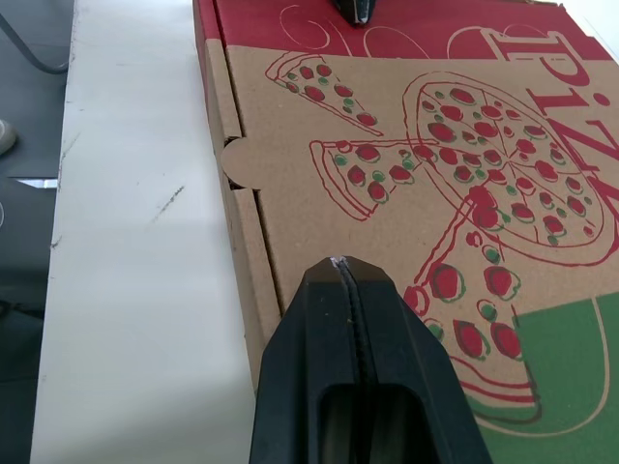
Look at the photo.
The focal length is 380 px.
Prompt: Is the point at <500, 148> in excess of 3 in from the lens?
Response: Yes.

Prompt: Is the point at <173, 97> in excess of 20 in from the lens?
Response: No.

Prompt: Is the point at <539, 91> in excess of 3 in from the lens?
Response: Yes.

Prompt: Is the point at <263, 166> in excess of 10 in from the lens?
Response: No.

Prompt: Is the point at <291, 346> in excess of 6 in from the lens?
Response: No.

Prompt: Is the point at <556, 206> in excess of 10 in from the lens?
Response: No.

